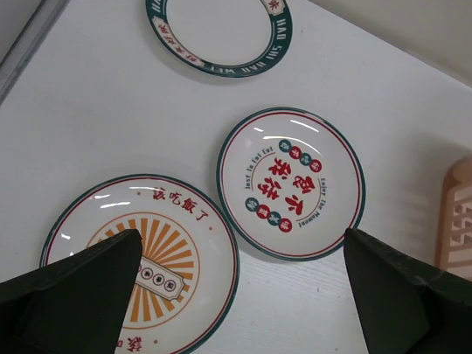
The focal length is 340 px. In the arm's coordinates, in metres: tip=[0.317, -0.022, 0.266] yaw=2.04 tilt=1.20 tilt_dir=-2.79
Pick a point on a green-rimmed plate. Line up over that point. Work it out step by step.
Green-rimmed plate: at (226, 30)
Spot straight below the gripper: (185, 276)
Gap right in the picture ~ 0.040 m
Gap up in the picture ~ 0.335 m
Picture right, in the arm's axes = (cos(yaw), sin(yaw)) = (cos(2.04), sin(2.04)) = (-0.452, 0.892)
Picture up, in the arm's axes = (-sin(yaw), cos(yaw)) = (-0.892, -0.452)
Move = gap right * picture right + gap up * picture up = 0.040 * (-0.452, 0.892) + 0.335 * (-0.892, -0.452) = (-0.317, -0.116) m
Goal = tip + move = (0.317, -0.022) + (-0.317, -0.116) = (0.000, -0.138) m
Distance to move = sqrt((-0.317)**2 + (-0.116)**2) = 0.338 m
Lined up before the move (within 0.02 m)? 0.338 >= 0.02, so no
